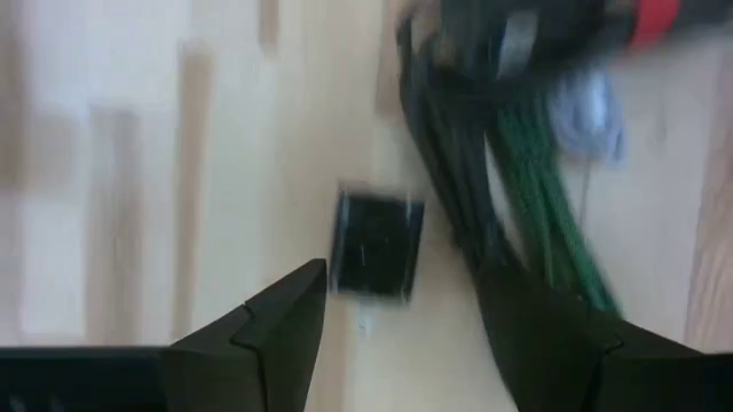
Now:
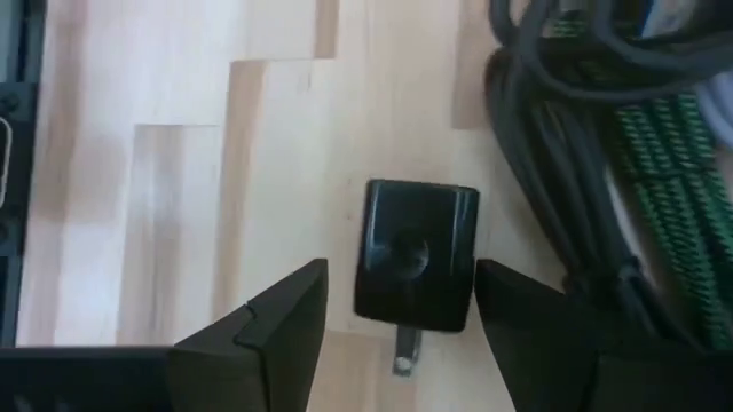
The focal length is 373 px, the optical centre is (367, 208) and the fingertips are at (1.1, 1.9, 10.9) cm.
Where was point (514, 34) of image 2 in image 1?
[413, 59]
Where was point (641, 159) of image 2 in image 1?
[509, 144]
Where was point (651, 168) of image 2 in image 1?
[514, 149]
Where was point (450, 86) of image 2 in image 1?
[374, 79]
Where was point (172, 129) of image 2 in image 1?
[126, 111]
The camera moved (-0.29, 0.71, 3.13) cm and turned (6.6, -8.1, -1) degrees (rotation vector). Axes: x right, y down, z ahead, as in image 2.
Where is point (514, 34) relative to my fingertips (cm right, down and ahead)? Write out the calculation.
In image 1: (413, 59)
Lens distortion: small
Without the rotation = (413, 59) rotated by (-6.6, 8.1, 1) degrees = (467, 105)
Disparity in y = 105 - 34 = 71 px
Pixels from centre = 105 - 208 = -103 px
Depth = (focal length * move down - pixels from centre * move ahead) / disparity = (373 * 0.71 - (-103) * 3.13) / 71 = (264.83 - (-322.39)) / 71 = 587.22 / 71 = 8.3 cm
Right of the camera = (x - centre x) * depth / focal length = (514 - 367) * 8.3 / 373 = 3.3 cm
Down from the camera = (y - centre y) * depth / focal length = (34 - 208) * 8.3 / 373 = -3.9 cm
Offset = (right, down, depth) - fingertips = (3.3, -3.9, 8.3) - (1.1, 1.9, 10.9) = (2.2, -5.8, -2.6) cm
If I closed now, would that point be between the fingertips? no
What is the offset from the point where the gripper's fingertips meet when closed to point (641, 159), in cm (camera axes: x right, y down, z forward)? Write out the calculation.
In image 1: (509, 144)
Lens distortion: small
Without the rotation = (509, 144) rotated by (-6.6, 8.1, 1) degrees = (572, 188)
Disparity in x = 572 - 641 = -69 px
Pixels from centre = 572 - 367 = 205 px
Depth = (focal length * move right - pixels from centre * move ahead) / disparity = (373 * (-0.29) - 205 * 3.13) / (-69) = (-108.17 - 641.65) / (-69) = -749.82 / (-69) = 10.9 cm
Right of the camera = (x - centre x) * depth / focal length = (641 - 367) * 10.9 / 373 = 8.0 cm
Down from the camera = (y - centre y) * depth / focal length = (159 - 208) * 10.9 / 373 = -1.4 cm
Offset = (right, down, depth) - fingertips = (8.0, -1.4, 10.9) - (1.1, 1.9, 10.9) = (6.9, -3.3, 0.0) cm
If I closed now, would that point be between the fingertips? no
